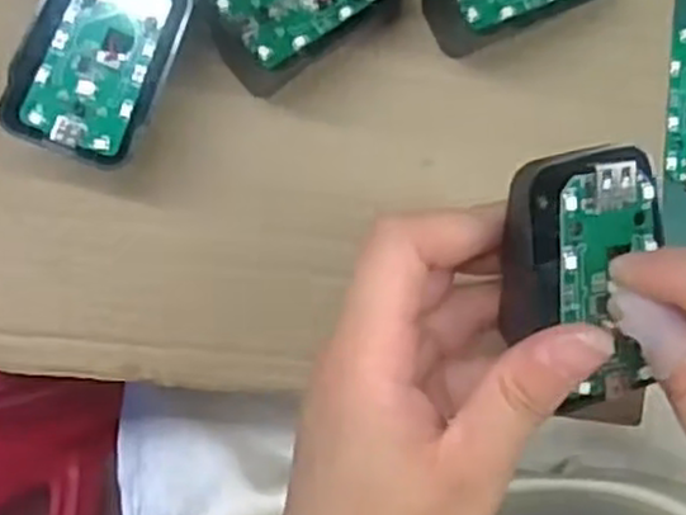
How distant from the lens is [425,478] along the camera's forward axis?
0.222 meters

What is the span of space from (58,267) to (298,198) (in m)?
0.090

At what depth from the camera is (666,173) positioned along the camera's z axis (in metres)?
0.335

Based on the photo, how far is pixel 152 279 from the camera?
345mm

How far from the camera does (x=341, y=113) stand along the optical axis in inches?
13.40

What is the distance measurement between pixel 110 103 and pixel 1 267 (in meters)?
0.081

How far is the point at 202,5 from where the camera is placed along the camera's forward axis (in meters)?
0.312

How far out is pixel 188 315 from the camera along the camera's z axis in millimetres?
346

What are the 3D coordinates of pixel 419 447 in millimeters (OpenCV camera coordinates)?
(19, 46, 224)

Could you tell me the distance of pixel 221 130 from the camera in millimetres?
341

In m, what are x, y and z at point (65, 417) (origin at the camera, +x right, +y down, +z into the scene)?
(-0.255, 0.149, 0.879)

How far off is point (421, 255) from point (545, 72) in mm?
137

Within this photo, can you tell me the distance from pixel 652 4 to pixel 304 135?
141 mm

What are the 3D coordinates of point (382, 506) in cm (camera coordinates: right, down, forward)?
(1.0, 5.9, 21.9)

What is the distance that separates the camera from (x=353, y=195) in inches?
13.45

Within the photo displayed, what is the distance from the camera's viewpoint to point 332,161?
0.341 metres
